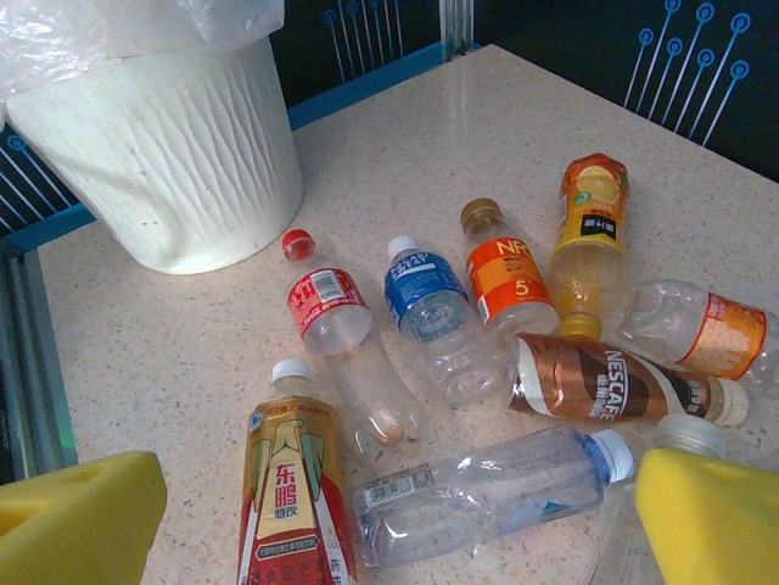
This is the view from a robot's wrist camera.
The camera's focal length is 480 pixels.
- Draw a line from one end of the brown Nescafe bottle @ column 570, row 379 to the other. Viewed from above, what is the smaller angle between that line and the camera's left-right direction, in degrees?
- 8°
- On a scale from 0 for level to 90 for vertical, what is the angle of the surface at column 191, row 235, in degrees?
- 86°
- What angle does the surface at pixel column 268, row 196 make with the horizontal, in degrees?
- 86°
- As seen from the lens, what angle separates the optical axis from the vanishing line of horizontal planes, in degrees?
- 51°
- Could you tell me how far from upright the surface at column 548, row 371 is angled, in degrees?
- 65°
